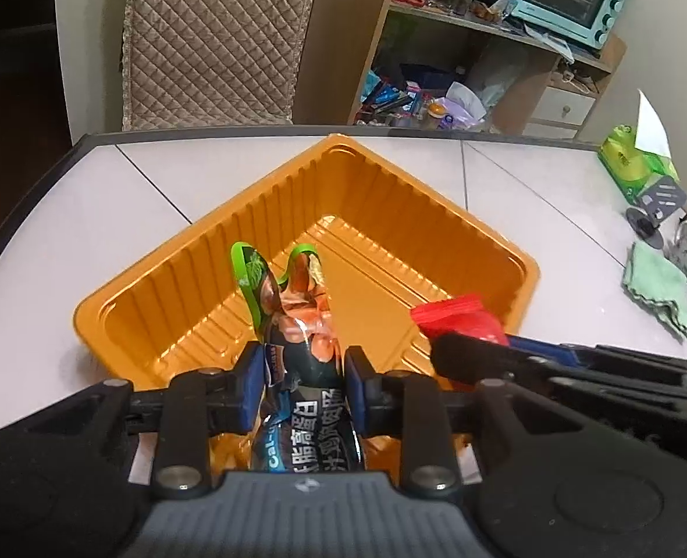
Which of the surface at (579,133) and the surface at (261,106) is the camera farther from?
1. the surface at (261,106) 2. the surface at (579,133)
2

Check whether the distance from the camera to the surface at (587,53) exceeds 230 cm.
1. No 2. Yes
1

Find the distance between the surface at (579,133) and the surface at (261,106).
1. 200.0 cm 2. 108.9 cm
2

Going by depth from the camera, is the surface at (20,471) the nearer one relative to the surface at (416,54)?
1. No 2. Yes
2

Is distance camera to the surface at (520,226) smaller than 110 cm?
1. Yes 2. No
1

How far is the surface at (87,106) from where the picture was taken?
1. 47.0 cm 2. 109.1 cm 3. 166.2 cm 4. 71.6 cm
2

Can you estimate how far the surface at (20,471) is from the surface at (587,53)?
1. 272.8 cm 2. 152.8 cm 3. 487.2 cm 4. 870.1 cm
2

